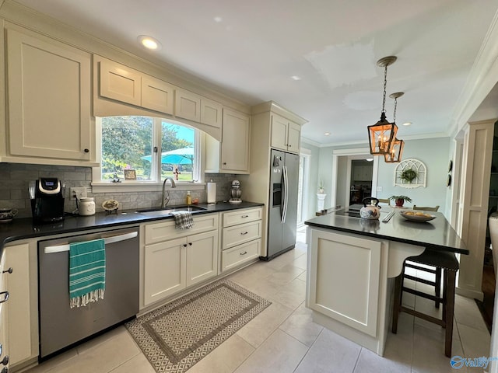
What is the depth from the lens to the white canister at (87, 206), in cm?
186.9
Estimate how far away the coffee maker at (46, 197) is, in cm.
158.1
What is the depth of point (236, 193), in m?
3.328
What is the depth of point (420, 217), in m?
2.094
